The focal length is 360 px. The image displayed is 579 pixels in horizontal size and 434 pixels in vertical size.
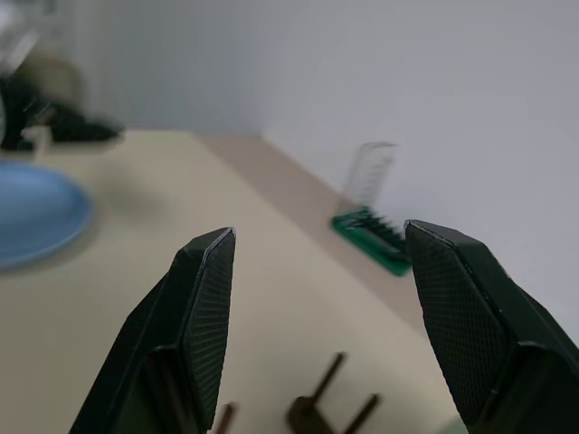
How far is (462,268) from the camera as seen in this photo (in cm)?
7.1

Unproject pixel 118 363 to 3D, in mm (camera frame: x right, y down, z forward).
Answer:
(-27, 24, 58)

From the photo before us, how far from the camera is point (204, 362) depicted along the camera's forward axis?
7.0cm

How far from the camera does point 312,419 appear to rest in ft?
0.975

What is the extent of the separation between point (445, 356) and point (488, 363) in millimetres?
16

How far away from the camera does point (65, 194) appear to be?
461 mm

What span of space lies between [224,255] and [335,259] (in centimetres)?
47.7

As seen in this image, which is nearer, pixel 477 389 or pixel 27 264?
pixel 477 389

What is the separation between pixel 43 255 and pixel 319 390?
313 millimetres

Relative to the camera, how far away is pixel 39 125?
31.6cm

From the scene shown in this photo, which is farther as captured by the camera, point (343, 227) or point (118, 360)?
point (343, 227)

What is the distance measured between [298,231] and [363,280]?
0.134 meters

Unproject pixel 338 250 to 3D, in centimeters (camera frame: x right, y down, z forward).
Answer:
(8.6, 5.4, 57.8)

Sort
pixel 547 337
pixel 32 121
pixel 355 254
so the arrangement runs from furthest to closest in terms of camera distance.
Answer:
pixel 355 254, pixel 32 121, pixel 547 337

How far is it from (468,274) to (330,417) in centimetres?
29.7

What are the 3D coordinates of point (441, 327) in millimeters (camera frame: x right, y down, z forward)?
(35, 25, 79)

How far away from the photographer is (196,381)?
2.56 inches

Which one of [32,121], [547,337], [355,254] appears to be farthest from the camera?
[355,254]

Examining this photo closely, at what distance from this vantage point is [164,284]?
70 mm

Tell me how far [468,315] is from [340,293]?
42.2cm

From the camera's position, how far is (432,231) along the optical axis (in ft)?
0.283

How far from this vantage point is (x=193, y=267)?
7.2cm

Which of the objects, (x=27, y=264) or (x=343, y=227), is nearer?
(x=27, y=264)
